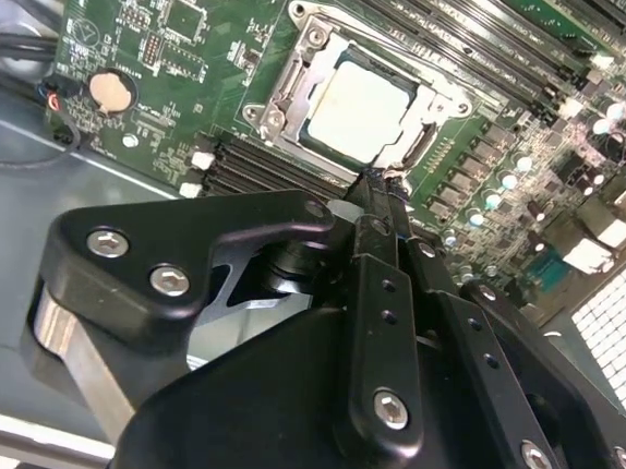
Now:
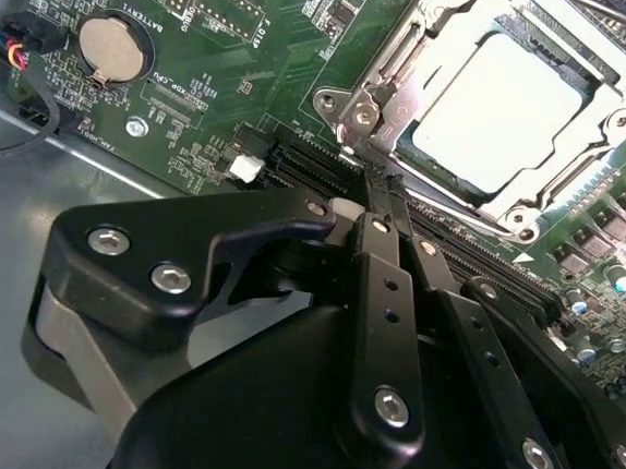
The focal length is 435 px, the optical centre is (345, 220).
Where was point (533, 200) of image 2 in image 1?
[400, 165]
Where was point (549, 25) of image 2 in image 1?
[377, 54]
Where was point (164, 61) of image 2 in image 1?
[144, 96]
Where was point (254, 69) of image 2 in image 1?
[202, 96]
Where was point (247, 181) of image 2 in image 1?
[204, 169]
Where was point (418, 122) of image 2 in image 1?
[309, 120]
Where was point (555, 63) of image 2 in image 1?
[389, 75]
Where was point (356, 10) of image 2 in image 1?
[260, 54]
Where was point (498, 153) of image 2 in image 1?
[365, 135]
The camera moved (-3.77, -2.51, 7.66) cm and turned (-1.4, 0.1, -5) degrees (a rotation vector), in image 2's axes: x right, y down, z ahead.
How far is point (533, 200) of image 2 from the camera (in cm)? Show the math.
Same point in image 1: (400, 165)
Lens distortion: small
Corrected for the turn = (400, 165) rotated by (1.4, -0.1, 5) degrees = (404, 159)
Disparity in x = 404 - 533 = -129 px
Pixels from centre = 404 - 345 = 59 px
Depth = (focal length * move right - pixels from centre * move ahead) / disparity = (435 * (-3.77) - 59 * 7.66) / (-129) = (-1639.95 - 451.94) / (-129) = -2091.89 / (-129) = 16.2 cm
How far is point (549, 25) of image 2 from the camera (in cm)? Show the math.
Same point in image 1: (377, 54)
Lens distortion: small
Corrected for the turn = (377, 54) rotated by (1.4, -0.1, 5) degrees = (391, 45)
Disparity in x = 391 - 549 = -158 px
Pixels from centre = 391 - 345 = 46 px
Depth = (focal length * move right - pixels from centre * move ahead) / disparity = (435 * (-3.77) - 46 * 7.66) / (-158) = (-1639.95 - 352.36) / (-158) = -1992.31 / (-158) = 12.6 cm
